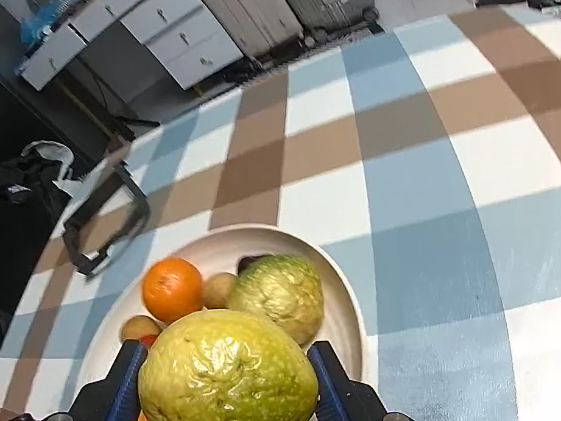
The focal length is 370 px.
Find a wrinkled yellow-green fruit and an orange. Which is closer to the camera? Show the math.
Wrinkled yellow-green fruit: at (227, 387), depth ≈ 9.0 cm
Orange: at (173, 282), depth ≈ 24.1 cm
Compare the depths: 9.0 < 24.1
Closer: wrinkled yellow-green fruit
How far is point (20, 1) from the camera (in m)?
1.754
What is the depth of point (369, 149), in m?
0.256
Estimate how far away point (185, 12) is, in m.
1.575
